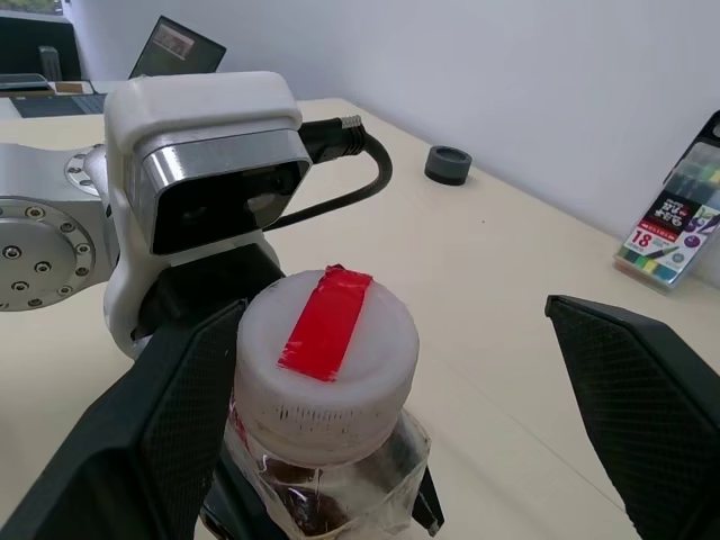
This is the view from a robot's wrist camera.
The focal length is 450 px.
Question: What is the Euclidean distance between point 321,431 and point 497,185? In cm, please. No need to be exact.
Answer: Roughly 68 centimetres.

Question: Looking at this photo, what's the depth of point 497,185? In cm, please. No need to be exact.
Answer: Roughly 70 centimetres.

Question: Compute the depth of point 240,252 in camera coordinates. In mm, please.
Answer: Roughly 157 millimetres.

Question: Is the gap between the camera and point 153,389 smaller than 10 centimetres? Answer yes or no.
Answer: Yes.

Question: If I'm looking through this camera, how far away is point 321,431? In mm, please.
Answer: Roughly 90 millimetres.

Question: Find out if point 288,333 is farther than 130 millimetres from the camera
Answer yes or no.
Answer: No.

